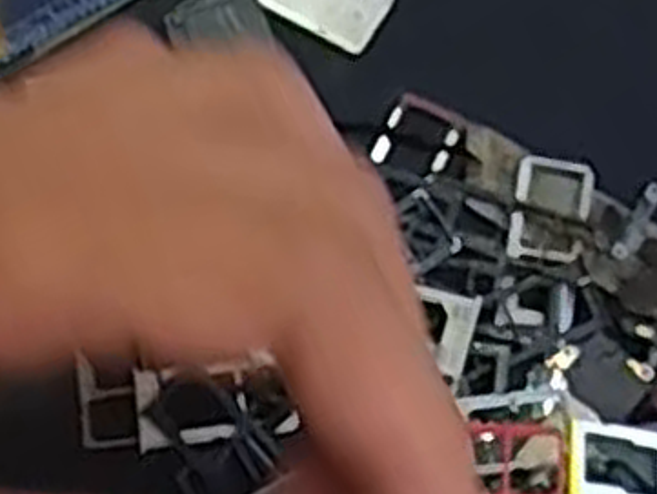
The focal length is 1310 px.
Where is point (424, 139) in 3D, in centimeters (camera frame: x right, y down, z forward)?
(2.0, -2.3, 28.3)

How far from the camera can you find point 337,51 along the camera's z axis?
0.959ft

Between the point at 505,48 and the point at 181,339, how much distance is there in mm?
165

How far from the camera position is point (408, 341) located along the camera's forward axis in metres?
0.160

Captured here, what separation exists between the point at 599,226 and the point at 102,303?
5.99 inches

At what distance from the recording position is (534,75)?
0.299m

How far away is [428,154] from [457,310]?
3.7 cm

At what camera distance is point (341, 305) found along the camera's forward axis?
153 millimetres

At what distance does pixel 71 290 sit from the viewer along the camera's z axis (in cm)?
14.9

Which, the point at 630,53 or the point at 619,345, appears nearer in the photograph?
the point at 619,345

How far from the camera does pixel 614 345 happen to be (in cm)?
26.8

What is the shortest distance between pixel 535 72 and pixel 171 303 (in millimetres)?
168

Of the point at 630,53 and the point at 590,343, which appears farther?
the point at 630,53

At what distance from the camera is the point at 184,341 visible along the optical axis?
0.153m

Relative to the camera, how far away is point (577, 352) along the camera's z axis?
0.268 metres

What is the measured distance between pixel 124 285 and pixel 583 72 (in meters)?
0.176

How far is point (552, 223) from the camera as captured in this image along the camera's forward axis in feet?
0.909

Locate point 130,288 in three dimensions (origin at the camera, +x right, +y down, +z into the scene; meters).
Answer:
(-0.023, 0.005, 0.150)

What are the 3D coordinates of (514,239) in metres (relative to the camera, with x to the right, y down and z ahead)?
(0.038, -0.001, 0.274)

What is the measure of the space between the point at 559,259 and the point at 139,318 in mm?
142
